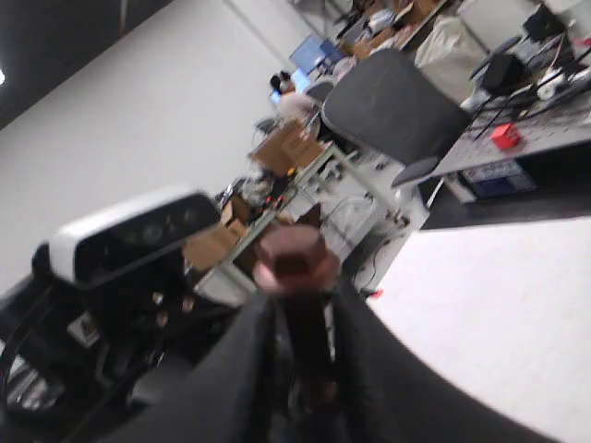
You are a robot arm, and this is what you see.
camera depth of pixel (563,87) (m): 0.74
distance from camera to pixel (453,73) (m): 2.91
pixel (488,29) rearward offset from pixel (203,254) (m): 1.08
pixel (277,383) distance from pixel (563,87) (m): 0.81
